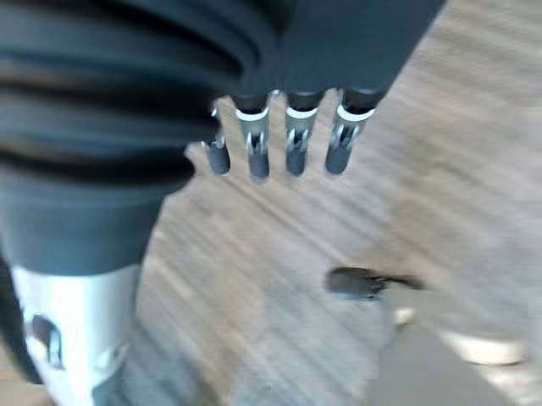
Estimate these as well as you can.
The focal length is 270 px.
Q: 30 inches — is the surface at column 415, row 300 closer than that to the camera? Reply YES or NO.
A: YES
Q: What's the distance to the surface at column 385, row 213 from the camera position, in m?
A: 0.552 metres
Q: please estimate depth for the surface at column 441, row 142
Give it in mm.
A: 533 millimetres
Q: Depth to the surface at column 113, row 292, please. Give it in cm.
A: 9.3 centimetres
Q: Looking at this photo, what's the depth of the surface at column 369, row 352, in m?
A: 0.528 metres
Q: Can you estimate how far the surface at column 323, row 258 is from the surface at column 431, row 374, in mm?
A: 374 millimetres
